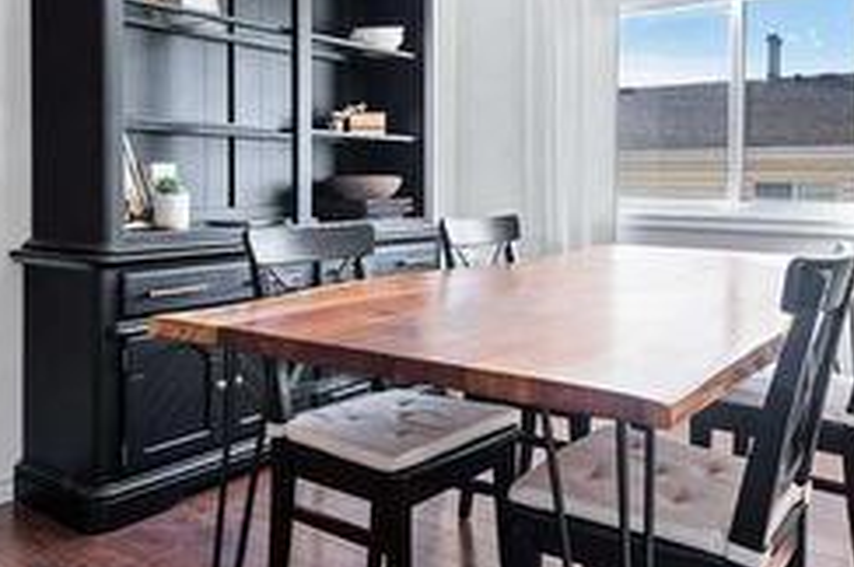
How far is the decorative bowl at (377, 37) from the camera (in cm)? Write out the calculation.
Edge pixels: (348, 38), (406, 38)
Physical size ≈ 24.1 cm
Apparent size = 406 − 348 = 58 px
Focal length ≈ 850 px
Distance from the camera = focal length × physical size ÷ apparent size = 850 × 24.1 ÷ 58 = 353.2 cm
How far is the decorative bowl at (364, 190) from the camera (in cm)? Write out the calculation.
Edge pixels: (326, 182), (403, 182)
Physical size ≈ 31.8 cm
Apparent size = 403 − 326 = 77 px
Distance from the camera = focal length × physical size ÷ apparent size = 850 × 31.8 ÷ 77 = 351.0 cm
